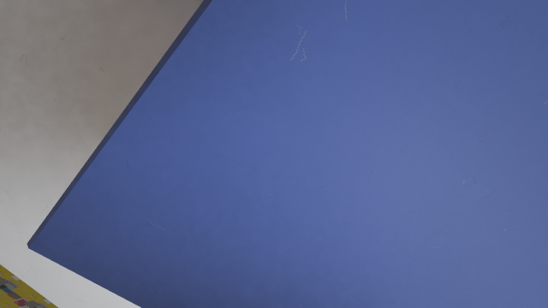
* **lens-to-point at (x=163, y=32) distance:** 4.1 inches
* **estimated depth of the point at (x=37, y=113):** 4.8 inches
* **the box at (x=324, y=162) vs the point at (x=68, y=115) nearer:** the box at (x=324, y=162)
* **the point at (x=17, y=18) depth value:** 4.1 inches
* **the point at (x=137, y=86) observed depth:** 4.5 inches
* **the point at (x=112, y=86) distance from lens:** 4.5 inches
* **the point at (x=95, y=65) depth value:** 4.4 inches
